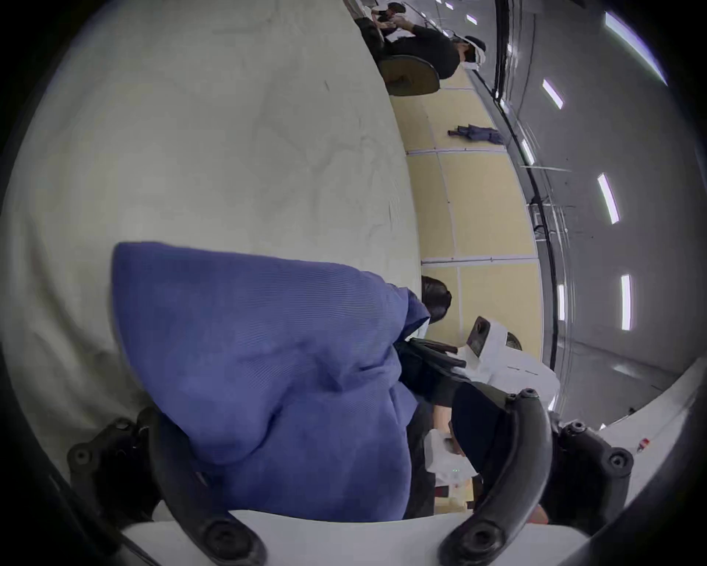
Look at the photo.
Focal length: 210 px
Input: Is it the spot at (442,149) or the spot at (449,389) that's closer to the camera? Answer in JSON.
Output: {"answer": "spot at (449,389)"}
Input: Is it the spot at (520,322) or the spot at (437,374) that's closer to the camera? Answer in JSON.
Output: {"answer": "spot at (437,374)"}
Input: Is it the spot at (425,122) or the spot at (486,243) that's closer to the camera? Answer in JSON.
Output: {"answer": "spot at (486,243)"}
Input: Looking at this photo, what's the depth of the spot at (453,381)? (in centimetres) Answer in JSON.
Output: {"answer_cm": 16.0}
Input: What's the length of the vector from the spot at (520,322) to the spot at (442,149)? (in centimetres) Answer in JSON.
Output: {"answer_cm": 152.1}
